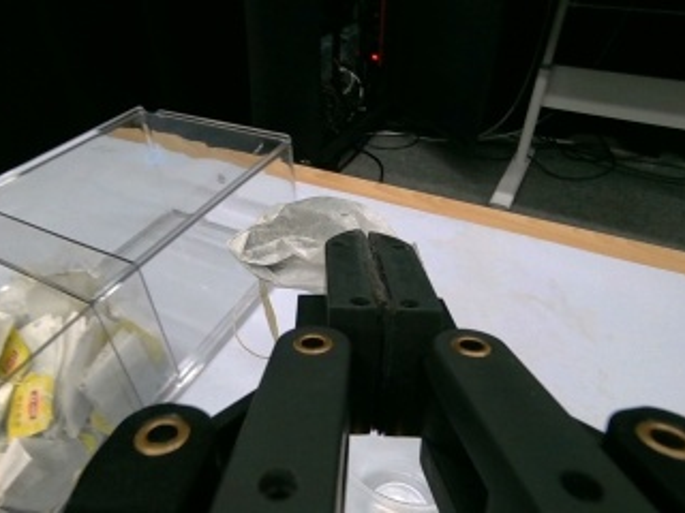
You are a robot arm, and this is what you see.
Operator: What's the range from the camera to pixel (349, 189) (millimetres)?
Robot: 501 mm
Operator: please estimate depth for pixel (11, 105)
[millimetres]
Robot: 986 mm
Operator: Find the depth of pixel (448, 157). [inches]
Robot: 74.6 in
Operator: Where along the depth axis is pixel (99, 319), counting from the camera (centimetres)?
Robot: 22.2 cm
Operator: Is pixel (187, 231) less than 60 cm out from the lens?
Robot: Yep
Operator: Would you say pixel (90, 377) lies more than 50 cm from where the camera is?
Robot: Nope
